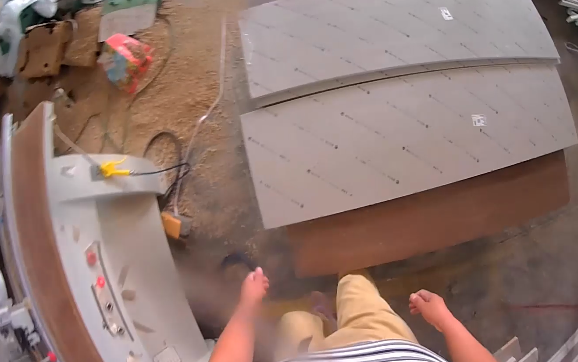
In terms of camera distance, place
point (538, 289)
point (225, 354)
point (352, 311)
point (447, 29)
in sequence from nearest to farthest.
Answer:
point (225, 354)
point (352, 311)
point (447, 29)
point (538, 289)

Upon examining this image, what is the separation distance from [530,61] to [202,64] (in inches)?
60.92

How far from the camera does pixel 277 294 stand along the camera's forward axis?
1.212 metres

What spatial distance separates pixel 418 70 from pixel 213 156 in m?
0.989

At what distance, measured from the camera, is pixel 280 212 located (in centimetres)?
81.5

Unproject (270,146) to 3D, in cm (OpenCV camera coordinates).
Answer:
(-5.8, -10.7, 82.7)

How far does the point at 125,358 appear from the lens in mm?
675

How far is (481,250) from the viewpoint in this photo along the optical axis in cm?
102.6

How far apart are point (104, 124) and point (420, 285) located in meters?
1.994

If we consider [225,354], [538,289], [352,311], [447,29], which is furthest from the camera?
[538,289]

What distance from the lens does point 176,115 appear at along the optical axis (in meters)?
1.318

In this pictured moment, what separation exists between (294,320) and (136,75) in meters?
1.500

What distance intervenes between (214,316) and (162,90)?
1226 mm

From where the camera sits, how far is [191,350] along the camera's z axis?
1074mm

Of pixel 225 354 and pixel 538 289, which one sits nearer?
pixel 225 354

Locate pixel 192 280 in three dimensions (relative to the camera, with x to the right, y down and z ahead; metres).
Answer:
(-0.496, 0.499, 1.237)

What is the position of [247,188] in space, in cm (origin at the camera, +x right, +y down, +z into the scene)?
(-19.6, 3.5, 125.3)

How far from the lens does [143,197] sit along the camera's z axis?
106.1 centimetres

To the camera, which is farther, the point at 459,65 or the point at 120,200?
the point at 120,200

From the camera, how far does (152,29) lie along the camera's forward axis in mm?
1332

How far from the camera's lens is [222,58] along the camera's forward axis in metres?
1.261

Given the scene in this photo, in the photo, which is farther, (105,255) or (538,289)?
(538,289)

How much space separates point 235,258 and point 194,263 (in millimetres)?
226
